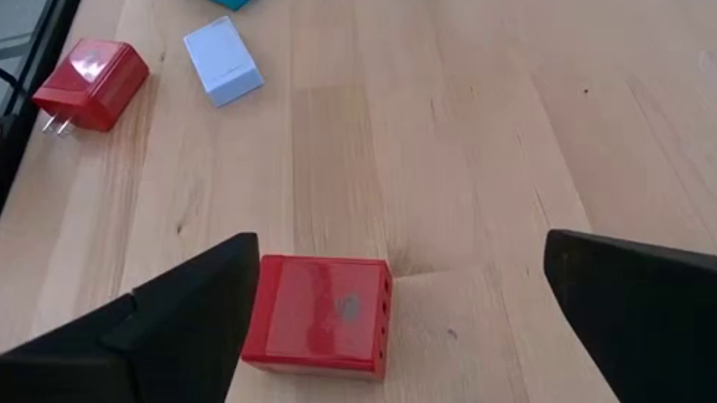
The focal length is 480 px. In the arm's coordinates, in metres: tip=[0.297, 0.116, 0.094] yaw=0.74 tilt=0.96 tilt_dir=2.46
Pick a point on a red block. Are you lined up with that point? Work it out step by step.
Red block: at (321, 317)
Where the gripper would land if it went straight down: (444, 360)
Gap right in the picture ≈ -0.045 m
Gap up in the picture ≈ 0.013 m
Picture right, in the arm's axes = (cos(yaw), sin(yaw)) = (cos(0.74), sin(0.74)) = (0.738, 0.674)
Picture up, in the arm's axes = (-sin(yaw), cos(yaw)) = (-0.674, 0.738)
Move = gap right × picture right + gap up × picture up = -0.045 × (0.738, 0.674) + 0.013 × (-0.674, 0.738) = (-0.042, -0.021) m
New position = tip + move = (0.297, 0.116) + (-0.042, -0.021) = (0.255, 0.095) m
Distance to move = √((-0.042)² + (-0.021)²) = 0.047 m
Lined up (within 0.02 m)? 0.047 ≥ 0.02, so no
